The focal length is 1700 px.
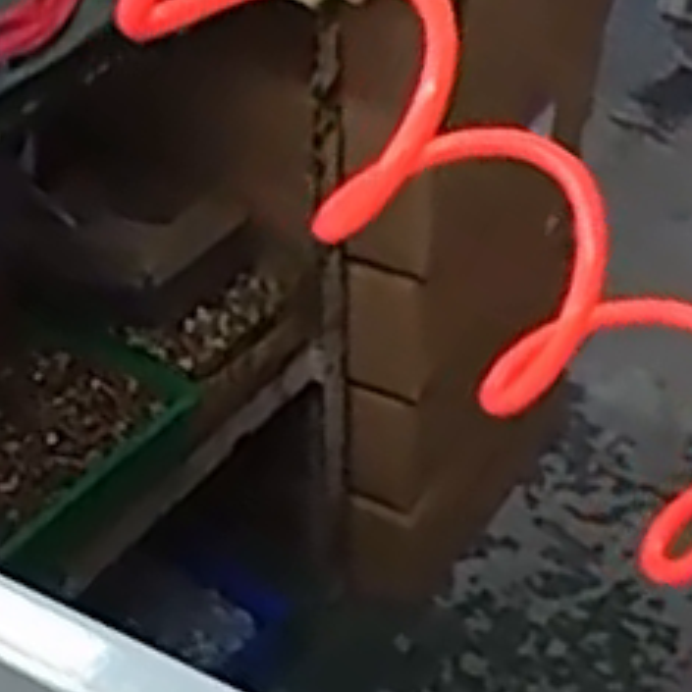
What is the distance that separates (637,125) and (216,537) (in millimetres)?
1198

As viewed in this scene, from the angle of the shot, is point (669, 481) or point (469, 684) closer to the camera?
point (469, 684)

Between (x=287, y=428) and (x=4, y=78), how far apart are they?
59.6 centimetres

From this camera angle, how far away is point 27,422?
1.314m

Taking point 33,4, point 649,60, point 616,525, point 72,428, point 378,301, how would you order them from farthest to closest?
1. point 649,60
2. point 616,525
3. point 378,301
4. point 72,428
5. point 33,4

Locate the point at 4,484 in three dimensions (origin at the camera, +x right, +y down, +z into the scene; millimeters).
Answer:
(-250, 101, 1244)

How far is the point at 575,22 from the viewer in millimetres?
1436

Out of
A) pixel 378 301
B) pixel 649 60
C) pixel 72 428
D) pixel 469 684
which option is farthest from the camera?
pixel 649 60

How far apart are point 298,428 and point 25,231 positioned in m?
0.344

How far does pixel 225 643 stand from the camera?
159.8cm

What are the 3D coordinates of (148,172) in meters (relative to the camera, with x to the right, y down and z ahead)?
(-0.195, -0.172, 1.676)

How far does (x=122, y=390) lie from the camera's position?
4.398 ft

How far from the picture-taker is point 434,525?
1724 millimetres

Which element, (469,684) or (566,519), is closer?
(469,684)

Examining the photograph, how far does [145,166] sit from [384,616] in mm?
506

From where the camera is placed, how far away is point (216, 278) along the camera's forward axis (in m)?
1.475

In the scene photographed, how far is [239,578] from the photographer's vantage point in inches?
64.02

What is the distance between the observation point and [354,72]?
4.510 feet

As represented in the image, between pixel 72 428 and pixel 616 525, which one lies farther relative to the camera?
pixel 616 525

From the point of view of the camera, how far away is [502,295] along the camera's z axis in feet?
5.148

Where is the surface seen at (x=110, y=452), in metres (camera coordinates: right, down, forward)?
(-0.181, 0.081, 1.302)

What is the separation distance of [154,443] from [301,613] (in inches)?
14.79

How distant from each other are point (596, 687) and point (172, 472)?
52.6cm
